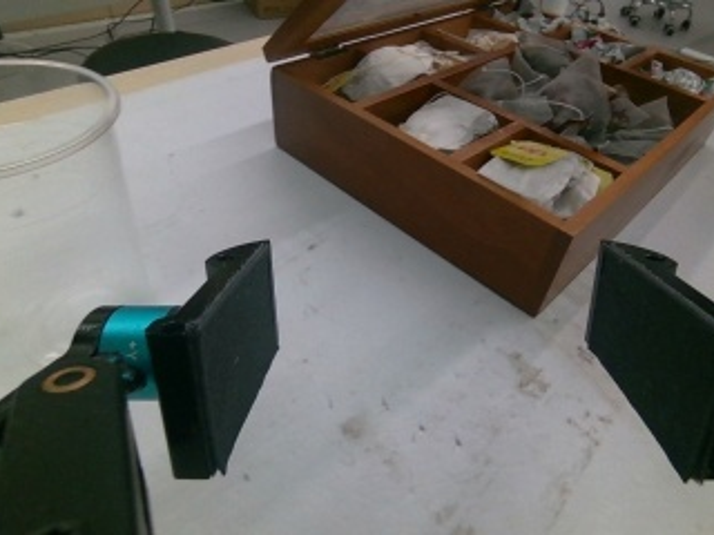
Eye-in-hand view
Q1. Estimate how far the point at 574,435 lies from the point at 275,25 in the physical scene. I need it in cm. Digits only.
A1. 249.9

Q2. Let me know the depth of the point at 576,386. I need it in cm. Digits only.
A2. 19.5

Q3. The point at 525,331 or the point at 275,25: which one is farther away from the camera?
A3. point at 275,25

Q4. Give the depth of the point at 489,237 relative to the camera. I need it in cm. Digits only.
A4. 21.4

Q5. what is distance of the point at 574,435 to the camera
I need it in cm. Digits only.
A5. 18.0

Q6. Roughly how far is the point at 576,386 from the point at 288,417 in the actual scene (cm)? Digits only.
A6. 11.7

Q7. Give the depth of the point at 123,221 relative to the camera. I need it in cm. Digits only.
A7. 17.2

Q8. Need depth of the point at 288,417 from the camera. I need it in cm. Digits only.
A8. 18.2

